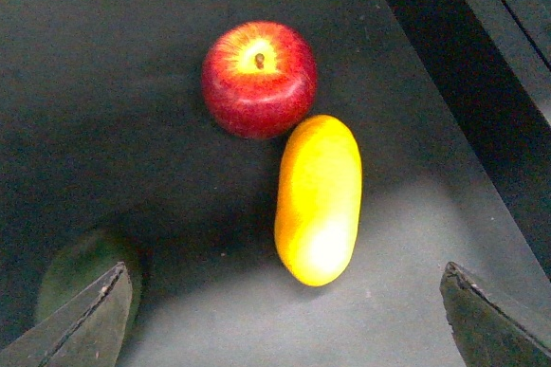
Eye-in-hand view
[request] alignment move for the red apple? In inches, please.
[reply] 0.1 inches to the left, then 0.5 inches up
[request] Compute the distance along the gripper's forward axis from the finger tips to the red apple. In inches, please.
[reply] 6.5 inches
